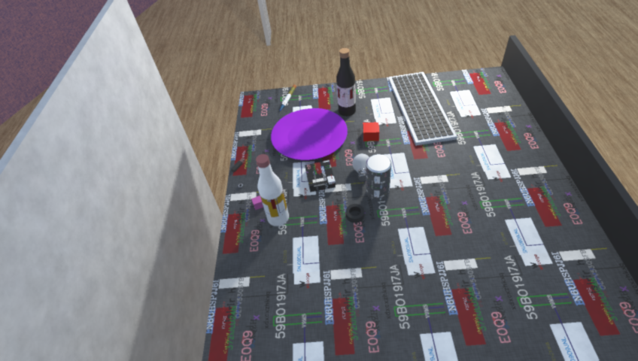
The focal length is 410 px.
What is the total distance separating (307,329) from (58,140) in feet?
2.266

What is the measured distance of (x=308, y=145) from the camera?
1.301 meters

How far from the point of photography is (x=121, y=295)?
1.092 m

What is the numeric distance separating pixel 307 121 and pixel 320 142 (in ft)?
0.382

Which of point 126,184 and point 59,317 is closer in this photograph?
point 59,317

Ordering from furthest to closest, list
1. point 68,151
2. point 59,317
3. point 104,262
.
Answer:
point 104,262 > point 68,151 > point 59,317

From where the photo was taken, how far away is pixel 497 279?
3.118ft

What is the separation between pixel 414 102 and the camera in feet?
4.524

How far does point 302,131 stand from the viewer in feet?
4.428

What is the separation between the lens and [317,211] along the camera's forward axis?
3.699 feet

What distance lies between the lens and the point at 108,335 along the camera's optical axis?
101.8 cm

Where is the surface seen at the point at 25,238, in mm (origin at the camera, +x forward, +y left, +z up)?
(777, 559, -111)

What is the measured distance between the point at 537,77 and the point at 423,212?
1.934 ft

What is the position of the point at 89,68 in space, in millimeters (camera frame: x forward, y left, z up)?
(1037, 585, 284)

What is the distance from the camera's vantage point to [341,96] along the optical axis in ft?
4.369

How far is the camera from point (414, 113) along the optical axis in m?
1.339

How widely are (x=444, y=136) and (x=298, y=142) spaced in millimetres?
458

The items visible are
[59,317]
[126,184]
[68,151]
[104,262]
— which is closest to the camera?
[59,317]

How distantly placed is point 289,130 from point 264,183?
40.6cm

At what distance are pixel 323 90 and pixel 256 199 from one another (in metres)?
0.554

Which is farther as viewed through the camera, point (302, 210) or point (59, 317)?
point (302, 210)

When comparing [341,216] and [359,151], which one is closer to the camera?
[341,216]

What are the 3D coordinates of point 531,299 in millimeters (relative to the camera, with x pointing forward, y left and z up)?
(911, -475, -267)
